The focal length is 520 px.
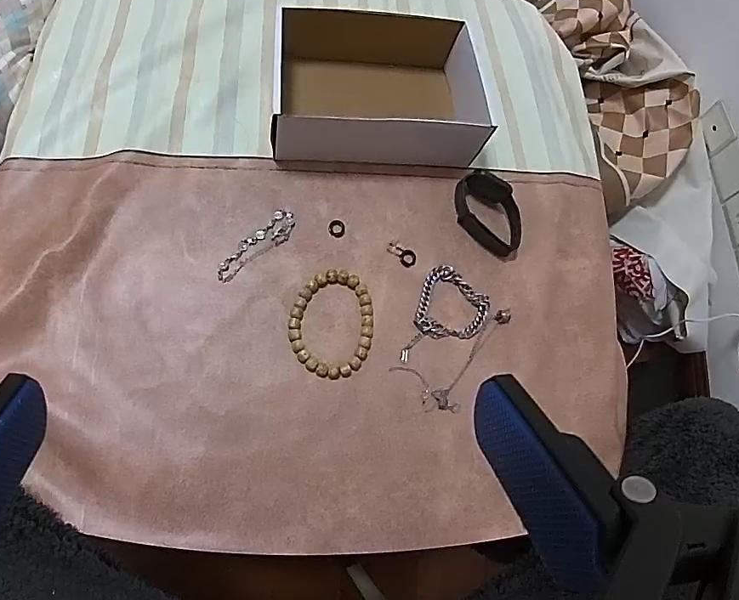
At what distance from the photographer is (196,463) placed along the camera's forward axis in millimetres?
352

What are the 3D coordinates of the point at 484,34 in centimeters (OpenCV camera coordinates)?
(13.8, -28.2, 51.2)

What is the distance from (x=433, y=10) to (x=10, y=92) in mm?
460

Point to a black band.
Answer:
(486, 212)

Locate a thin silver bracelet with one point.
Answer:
(264, 236)

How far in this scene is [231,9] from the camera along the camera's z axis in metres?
0.46

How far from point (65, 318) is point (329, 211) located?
230 millimetres

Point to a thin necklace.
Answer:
(440, 388)

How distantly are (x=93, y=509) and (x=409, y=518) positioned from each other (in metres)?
0.23

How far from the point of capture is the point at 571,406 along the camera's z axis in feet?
1.38

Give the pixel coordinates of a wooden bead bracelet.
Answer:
[331, 335]

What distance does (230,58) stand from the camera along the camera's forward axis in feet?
1.45

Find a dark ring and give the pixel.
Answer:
[338,229]

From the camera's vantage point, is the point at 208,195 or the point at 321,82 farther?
the point at 321,82

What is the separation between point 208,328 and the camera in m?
0.38

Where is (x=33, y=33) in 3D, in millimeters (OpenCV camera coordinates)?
(-346, -278, 411)

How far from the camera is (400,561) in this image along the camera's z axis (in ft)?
2.51

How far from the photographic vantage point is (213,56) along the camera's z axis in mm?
439

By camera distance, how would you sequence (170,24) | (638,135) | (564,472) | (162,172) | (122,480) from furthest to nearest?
(638,135) > (170,24) > (162,172) > (122,480) > (564,472)

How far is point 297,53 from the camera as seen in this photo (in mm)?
444

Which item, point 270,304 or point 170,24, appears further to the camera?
point 170,24

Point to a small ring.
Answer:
(405,255)

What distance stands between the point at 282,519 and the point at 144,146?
326mm
